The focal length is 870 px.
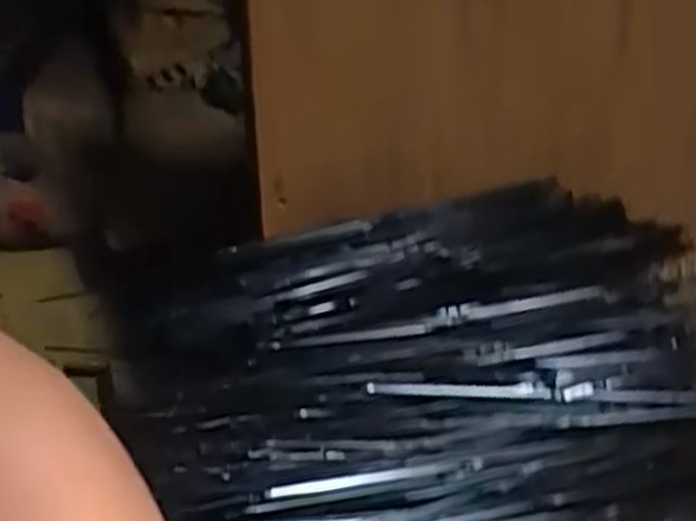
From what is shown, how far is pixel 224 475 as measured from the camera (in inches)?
18.23

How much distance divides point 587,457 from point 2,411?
1.030 ft

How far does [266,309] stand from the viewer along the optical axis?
1.845 ft

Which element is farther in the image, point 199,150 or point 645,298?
point 199,150

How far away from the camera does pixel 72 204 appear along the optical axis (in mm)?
1139

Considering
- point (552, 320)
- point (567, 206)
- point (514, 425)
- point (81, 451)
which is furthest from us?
point (567, 206)

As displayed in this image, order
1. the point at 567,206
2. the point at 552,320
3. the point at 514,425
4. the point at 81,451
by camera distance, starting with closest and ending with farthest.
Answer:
the point at 81,451 → the point at 514,425 → the point at 552,320 → the point at 567,206

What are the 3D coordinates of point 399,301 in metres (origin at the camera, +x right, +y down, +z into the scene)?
(0.033, 0.027, 0.558)

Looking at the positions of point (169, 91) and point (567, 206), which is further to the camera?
point (169, 91)

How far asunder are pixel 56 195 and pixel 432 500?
825mm

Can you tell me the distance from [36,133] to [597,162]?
652mm

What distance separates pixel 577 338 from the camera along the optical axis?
52.8 centimetres

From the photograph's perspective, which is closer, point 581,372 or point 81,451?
point 81,451

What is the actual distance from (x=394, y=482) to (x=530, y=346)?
12.7cm

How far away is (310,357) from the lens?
52.1 cm

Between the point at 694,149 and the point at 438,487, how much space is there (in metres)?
0.440

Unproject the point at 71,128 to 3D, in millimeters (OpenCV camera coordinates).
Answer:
(-325, -152, 1046)

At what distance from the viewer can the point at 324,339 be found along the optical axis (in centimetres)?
53.1

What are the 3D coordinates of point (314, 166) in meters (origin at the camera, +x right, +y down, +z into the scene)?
(-0.030, -0.079, 0.770)

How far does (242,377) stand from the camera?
20.05 inches

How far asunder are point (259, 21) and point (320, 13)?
0.138 ft

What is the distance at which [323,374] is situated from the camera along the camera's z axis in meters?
0.506

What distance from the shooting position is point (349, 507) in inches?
17.62
